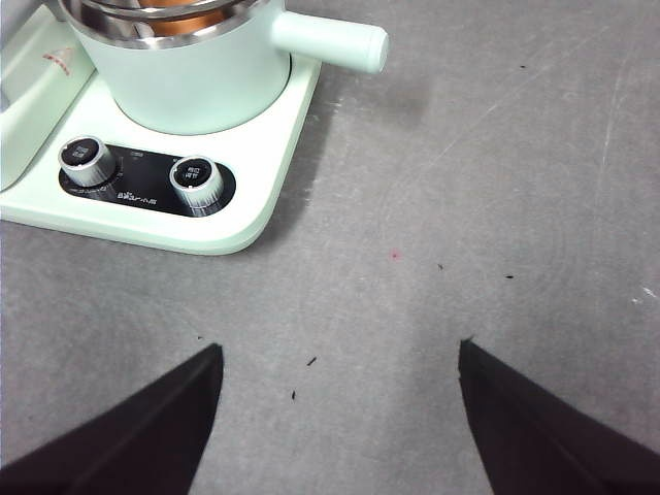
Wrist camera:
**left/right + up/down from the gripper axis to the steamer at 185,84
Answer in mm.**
Move 107 mm left and 60 mm up.

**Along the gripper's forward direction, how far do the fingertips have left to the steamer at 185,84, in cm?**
24.0 cm or so.

